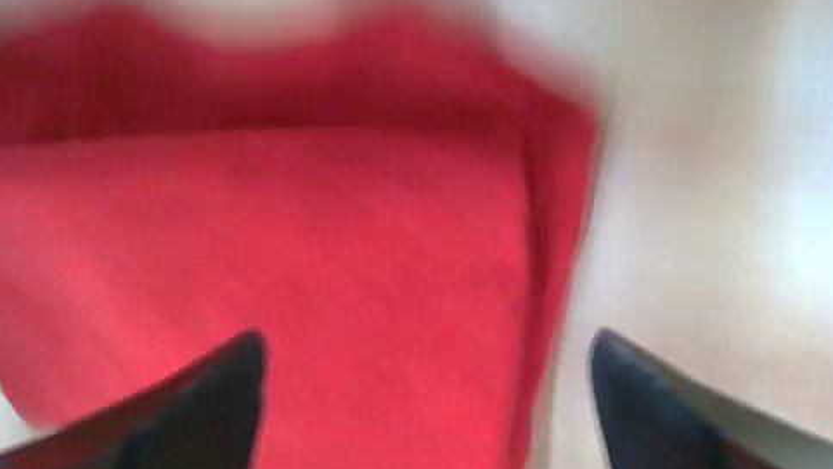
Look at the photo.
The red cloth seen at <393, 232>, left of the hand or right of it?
Hmm, left.
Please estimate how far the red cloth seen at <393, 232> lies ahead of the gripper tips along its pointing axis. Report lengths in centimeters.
7.6 cm forward.
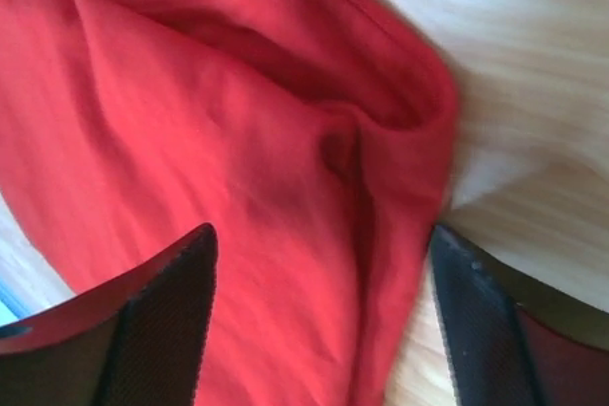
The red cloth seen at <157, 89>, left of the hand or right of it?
Hmm, left.
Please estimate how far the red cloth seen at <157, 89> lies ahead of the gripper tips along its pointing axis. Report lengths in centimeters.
3.3 cm forward.
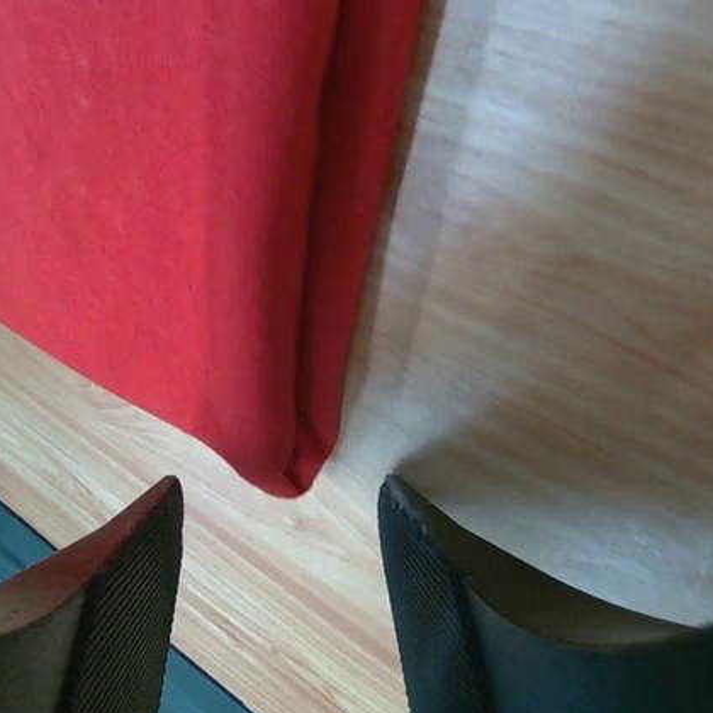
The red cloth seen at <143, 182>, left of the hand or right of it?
Hmm, left.
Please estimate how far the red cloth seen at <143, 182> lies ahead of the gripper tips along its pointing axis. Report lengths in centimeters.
3.2 cm forward.
